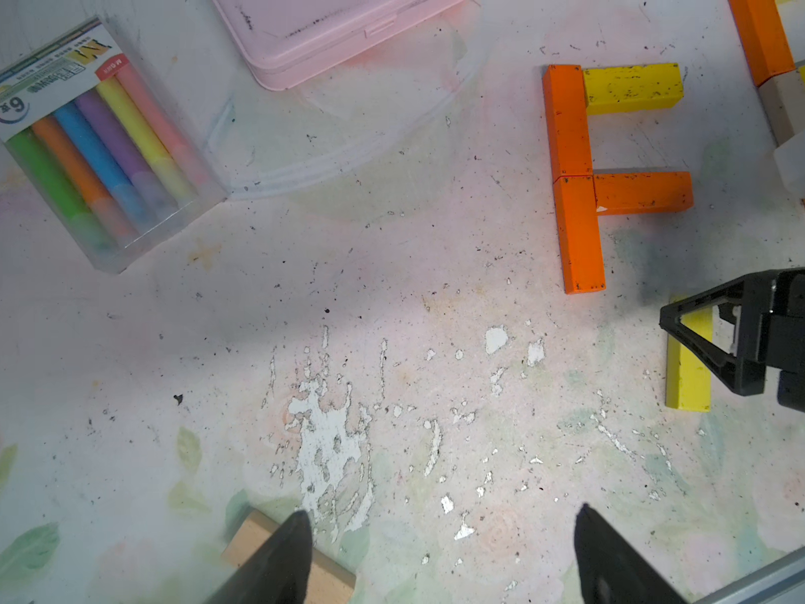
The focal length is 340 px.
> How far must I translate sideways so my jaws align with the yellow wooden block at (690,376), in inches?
Probably 8.0 inches right.
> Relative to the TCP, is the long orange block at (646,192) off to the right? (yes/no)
Yes
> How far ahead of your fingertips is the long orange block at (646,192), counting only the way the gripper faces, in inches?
It's 9.3 inches.
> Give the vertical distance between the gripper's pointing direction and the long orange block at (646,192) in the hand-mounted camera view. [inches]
That's 2.0 inches up, gripper frame.
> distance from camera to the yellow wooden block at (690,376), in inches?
Looks like 10.9 inches.
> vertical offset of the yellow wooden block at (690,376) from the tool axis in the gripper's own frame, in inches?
Move the gripper 2.9 inches down.
